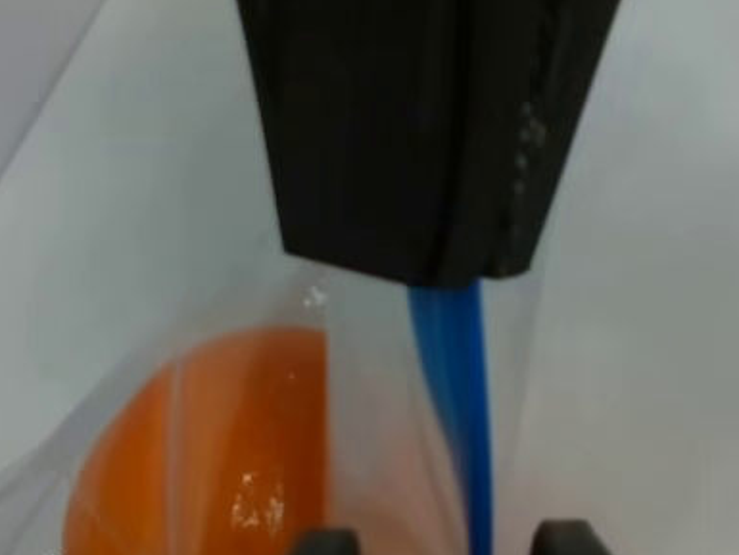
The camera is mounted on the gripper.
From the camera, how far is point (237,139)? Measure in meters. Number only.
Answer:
0.374
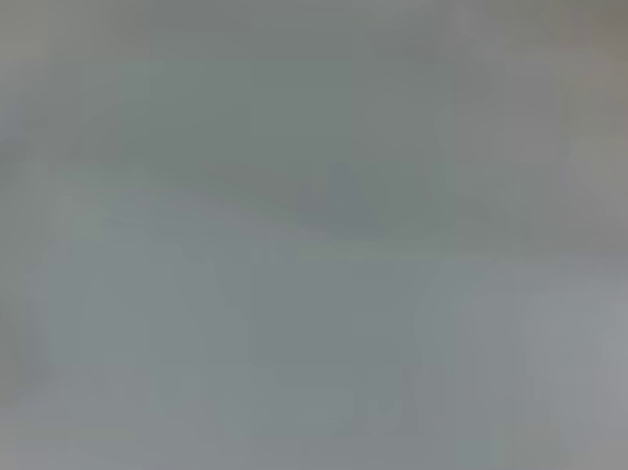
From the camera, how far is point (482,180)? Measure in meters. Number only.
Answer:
0.175
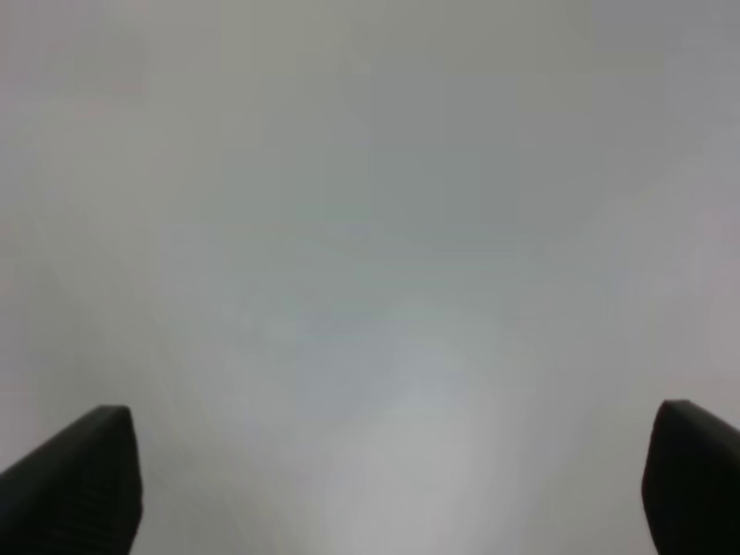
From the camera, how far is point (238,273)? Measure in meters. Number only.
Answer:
0.196
